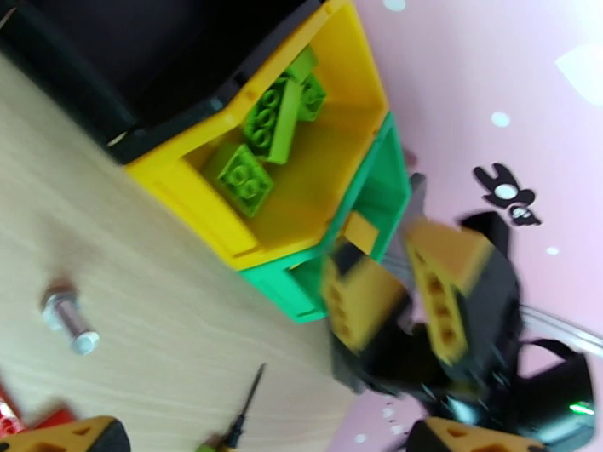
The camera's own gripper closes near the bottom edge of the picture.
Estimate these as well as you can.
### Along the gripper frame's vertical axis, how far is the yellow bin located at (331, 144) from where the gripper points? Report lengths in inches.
The up/down offset of the yellow bin located at (331, 144) from the tool axis, in the tool frame, is 1.8 in up.

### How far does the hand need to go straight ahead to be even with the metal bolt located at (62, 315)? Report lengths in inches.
Roughly 3.4 in ahead of the tips.

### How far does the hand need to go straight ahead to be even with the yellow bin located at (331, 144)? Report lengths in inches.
Roughly 8.8 in ahead of the tips.

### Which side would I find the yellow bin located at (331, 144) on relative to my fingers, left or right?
Right, I think.

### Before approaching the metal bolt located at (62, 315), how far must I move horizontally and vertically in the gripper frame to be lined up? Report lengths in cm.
You'd move 11.5 cm to the left and 2.1 cm down.

